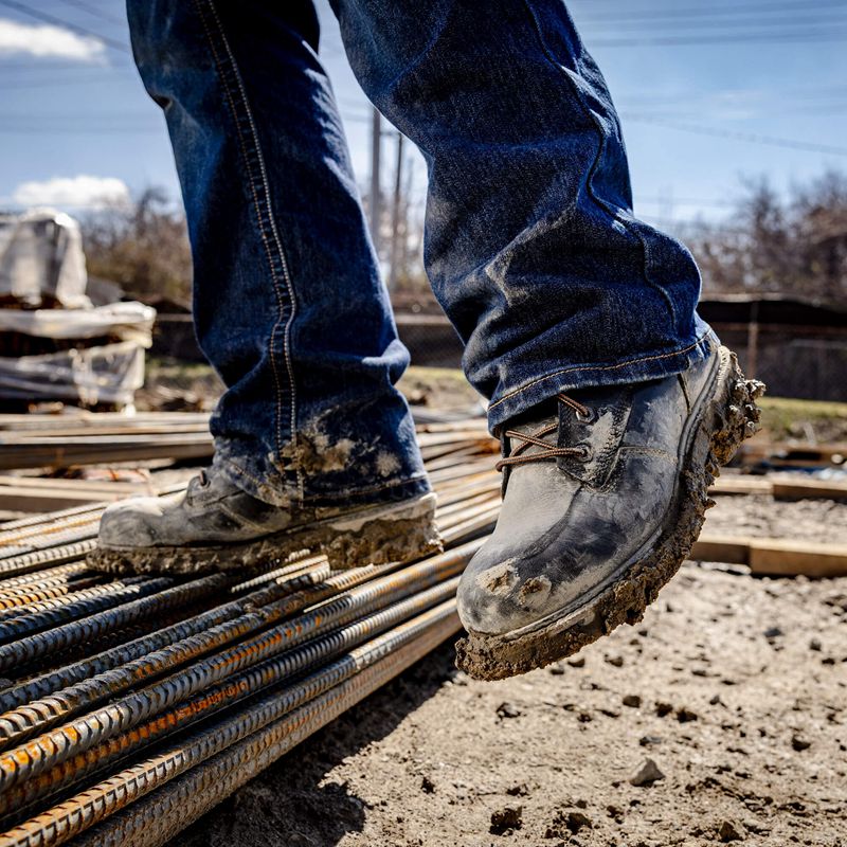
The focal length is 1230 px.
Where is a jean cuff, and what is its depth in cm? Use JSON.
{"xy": [602, 376], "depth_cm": 89.0}
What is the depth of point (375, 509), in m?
1.036
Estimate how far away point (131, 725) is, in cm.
82.5
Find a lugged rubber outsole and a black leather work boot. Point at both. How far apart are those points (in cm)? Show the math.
Lugged rubber outsole: pixel (323, 535), depth ≈ 104.5 cm
Black leather work boot: pixel (256, 530), depth ≈ 105.6 cm
Offset across the image ≈ 5.8 cm
Depth offset = 105.6 - 104.5 = 1.1 cm
Distance = sqrt(offset across the image^2 + depth offset^2) = sqrt(5.8^2 + 1.1^2) = 5.9 cm
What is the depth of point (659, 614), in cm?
133.5
